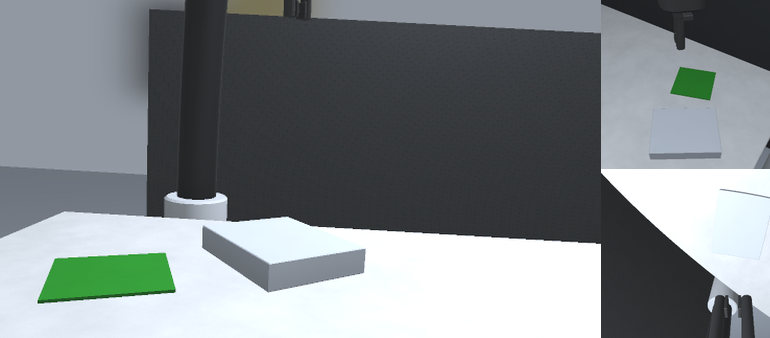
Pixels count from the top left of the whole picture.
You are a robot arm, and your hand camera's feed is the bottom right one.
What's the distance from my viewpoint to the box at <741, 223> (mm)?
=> 298 millimetres
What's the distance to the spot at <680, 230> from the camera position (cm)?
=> 38.1 centimetres
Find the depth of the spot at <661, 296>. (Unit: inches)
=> 28.1 inches
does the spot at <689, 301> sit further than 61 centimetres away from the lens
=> Yes
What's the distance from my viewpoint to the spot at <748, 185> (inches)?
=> 11.0 inches
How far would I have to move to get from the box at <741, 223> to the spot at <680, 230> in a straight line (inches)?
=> 5.8 inches
